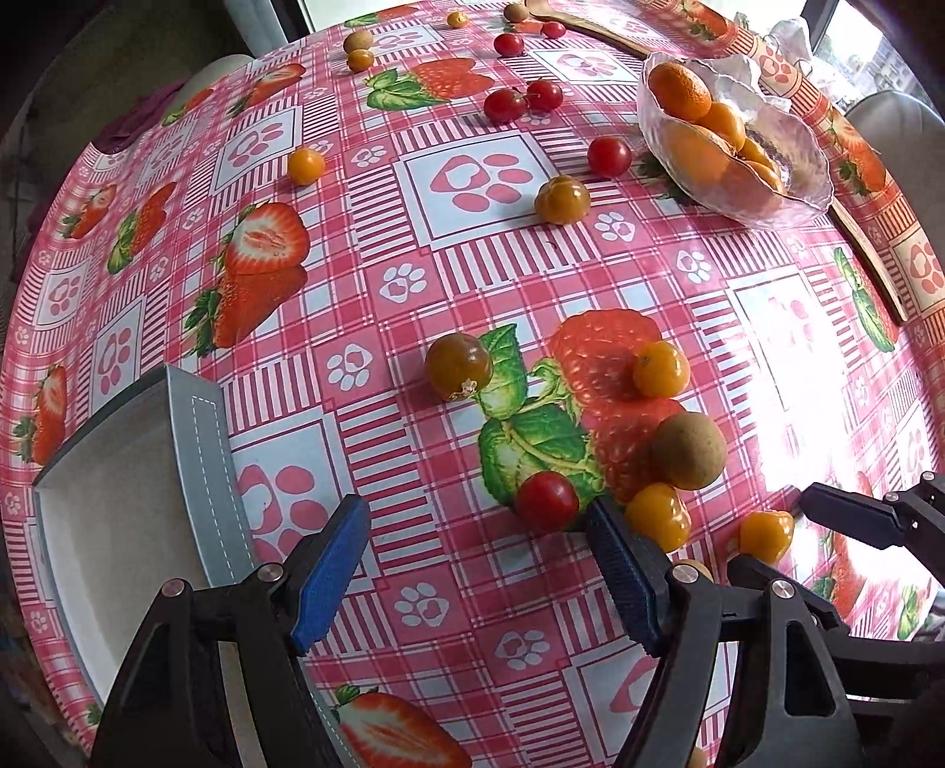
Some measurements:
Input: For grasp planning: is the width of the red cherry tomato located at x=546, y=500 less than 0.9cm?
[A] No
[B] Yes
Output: [A] No
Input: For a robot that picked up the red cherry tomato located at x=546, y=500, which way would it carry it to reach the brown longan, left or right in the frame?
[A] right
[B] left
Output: [A] right
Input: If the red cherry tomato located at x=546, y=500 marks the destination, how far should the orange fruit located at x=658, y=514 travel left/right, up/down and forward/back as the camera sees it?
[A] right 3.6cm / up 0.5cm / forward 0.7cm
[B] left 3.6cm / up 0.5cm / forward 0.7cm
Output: [B] left 3.6cm / up 0.5cm / forward 0.7cm
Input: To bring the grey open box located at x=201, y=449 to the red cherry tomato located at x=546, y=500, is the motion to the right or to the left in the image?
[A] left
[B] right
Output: [B] right
